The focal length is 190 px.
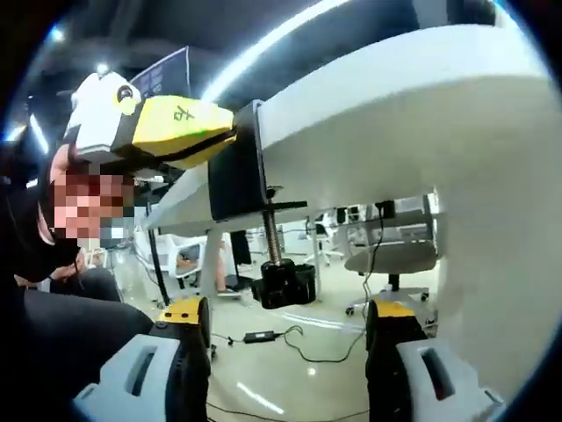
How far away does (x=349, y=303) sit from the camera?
3.993 feet

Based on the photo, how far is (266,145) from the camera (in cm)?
7.8

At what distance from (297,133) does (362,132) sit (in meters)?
0.03

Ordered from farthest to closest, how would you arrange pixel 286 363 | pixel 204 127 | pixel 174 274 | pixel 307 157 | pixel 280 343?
pixel 174 274 > pixel 280 343 > pixel 286 363 > pixel 307 157 > pixel 204 127

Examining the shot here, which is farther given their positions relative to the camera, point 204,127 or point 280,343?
point 280,343

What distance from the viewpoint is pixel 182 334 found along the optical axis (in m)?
0.06

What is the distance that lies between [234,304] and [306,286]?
1663 mm

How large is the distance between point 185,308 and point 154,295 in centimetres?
218.3

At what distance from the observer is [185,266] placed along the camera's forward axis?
1.32m

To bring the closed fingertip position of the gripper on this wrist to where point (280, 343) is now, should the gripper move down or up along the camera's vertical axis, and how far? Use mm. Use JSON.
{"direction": "down", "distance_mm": 711}

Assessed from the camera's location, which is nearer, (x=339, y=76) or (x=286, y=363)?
(x=339, y=76)

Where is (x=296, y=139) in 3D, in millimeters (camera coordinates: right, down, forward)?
(3, -29, 73)

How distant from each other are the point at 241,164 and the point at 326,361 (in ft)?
3.15

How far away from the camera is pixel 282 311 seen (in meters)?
1.28

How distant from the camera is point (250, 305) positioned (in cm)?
143.5

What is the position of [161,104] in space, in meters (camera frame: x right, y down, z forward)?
(-0.063, -0.052, 0.064)

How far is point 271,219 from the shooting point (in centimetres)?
10.9

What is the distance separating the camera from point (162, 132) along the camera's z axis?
0.217 feet

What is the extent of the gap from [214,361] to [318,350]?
56.2cm

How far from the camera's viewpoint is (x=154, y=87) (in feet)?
1.96

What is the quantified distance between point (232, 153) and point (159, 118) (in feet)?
0.14

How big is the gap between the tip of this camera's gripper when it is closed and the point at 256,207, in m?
0.08

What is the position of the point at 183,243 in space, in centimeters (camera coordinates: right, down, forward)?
(-87.1, 27.1, 133.5)

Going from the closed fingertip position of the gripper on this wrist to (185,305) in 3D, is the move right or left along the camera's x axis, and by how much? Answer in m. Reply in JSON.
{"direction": "left", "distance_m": 0.069}

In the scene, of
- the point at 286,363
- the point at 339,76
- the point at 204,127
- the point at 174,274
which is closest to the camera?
the point at 339,76

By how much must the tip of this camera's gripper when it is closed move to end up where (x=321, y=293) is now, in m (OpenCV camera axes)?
(0.275, 0.684, 1.392)
